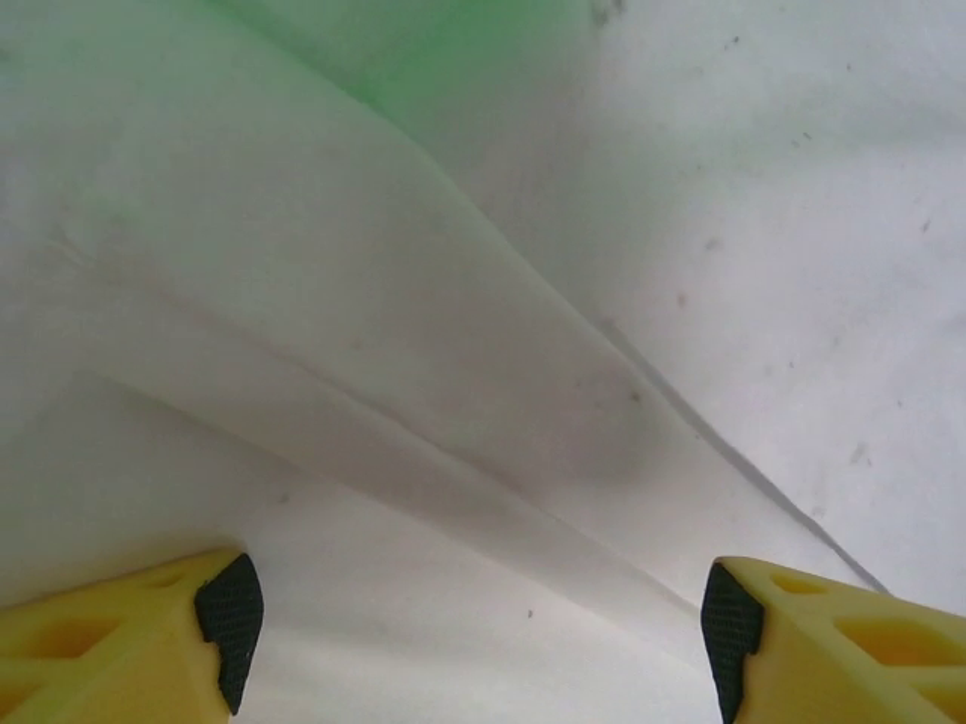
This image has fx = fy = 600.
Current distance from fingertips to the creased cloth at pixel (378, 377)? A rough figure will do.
4 cm

